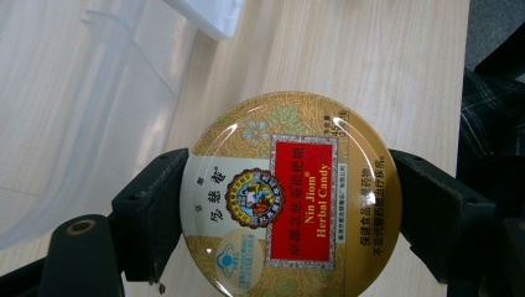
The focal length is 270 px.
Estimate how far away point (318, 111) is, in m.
0.08
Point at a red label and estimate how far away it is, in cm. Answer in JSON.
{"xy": [303, 160], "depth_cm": 8.3}
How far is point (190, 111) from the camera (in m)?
0.21
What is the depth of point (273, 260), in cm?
8.0
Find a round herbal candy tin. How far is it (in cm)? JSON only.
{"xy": [290, 191], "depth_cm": 8.2}
